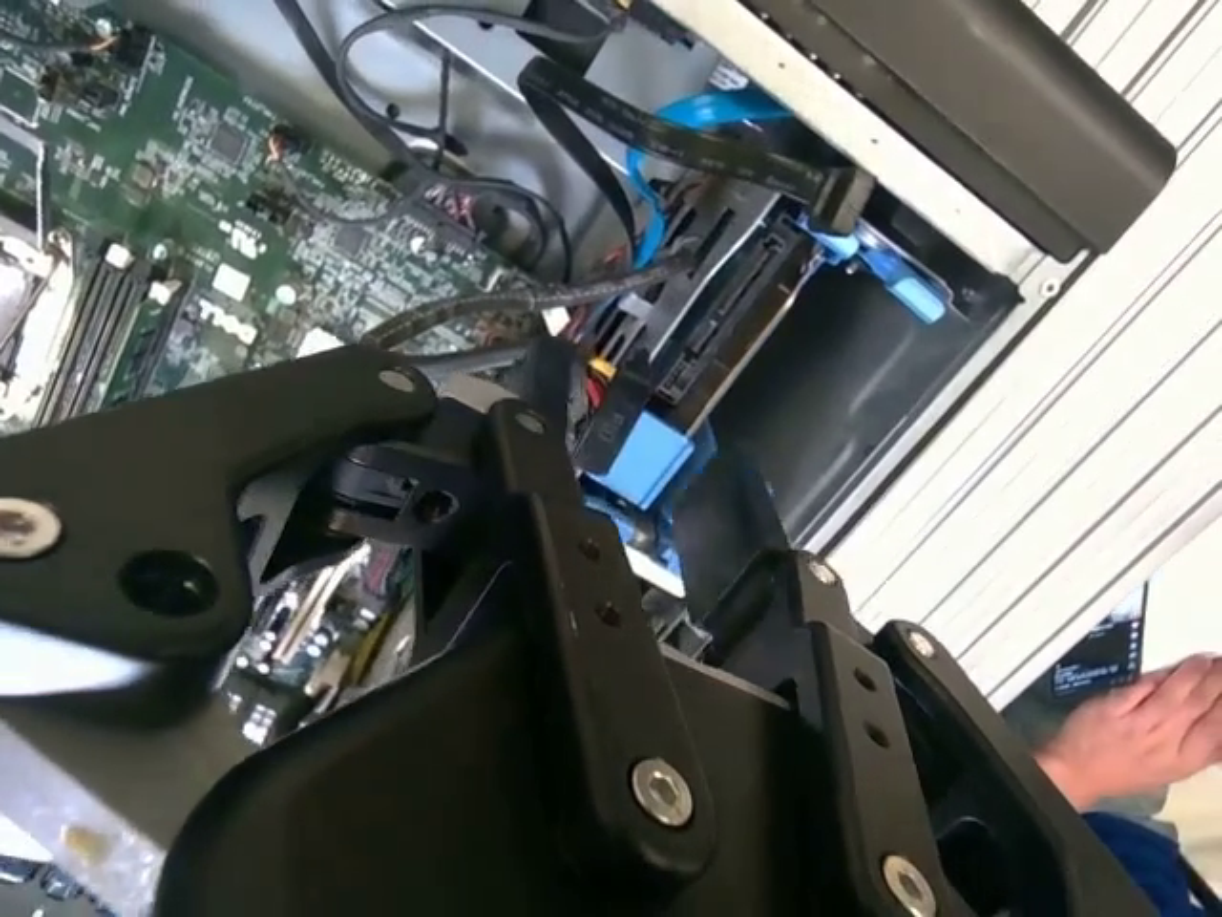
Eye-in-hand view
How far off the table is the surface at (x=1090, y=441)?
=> 0.000 m
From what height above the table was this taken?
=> 0.343 m
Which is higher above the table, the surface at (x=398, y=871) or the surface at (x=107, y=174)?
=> the surface at (x=398, y=871)
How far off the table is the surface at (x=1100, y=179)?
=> 0.156 m
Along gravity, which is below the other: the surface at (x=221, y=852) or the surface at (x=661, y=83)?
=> the surface at (x=661, y=83)
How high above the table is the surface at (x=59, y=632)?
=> 0.294 m
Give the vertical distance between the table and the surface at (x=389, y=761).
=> 0.295 m
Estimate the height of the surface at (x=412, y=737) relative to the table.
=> 0.291 m
